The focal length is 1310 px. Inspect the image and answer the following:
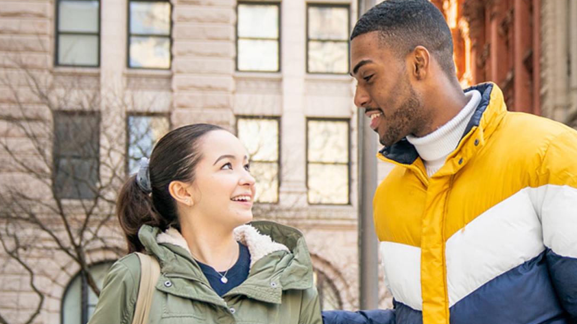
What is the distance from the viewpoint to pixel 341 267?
3599 cm

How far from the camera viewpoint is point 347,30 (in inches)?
1512

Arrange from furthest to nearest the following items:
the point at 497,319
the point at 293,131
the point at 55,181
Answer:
1. the point at 293,131
2. the point at 55,181
3. the point at 497,319

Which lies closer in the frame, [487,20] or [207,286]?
[207,286]

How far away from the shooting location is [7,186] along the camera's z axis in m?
33.6

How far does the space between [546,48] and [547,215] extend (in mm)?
46478

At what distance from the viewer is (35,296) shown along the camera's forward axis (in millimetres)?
35928

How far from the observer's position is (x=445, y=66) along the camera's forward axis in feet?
15.7

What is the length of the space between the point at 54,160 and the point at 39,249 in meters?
2.70

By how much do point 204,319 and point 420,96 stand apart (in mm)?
1208

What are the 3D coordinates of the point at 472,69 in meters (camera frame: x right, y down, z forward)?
(9.32, -4.71, 66.29)

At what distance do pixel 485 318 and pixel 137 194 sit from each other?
5.78 feet

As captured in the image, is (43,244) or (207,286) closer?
(207,286)

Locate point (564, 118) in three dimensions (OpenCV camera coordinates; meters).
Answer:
(10.24, -1.60, 48.34)

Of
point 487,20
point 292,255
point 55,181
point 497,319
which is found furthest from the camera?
point 487,20

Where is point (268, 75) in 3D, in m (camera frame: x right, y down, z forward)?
(-0.60, -2.52, 38.19)

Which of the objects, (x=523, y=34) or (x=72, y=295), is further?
(x=523, y=34)

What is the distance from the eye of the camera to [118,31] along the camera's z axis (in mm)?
37991

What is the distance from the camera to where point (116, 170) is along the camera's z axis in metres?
31.4

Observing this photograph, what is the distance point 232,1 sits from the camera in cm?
3800

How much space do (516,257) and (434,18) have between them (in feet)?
3.08

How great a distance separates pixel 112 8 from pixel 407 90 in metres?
34.0

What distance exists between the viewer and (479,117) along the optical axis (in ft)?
15.2
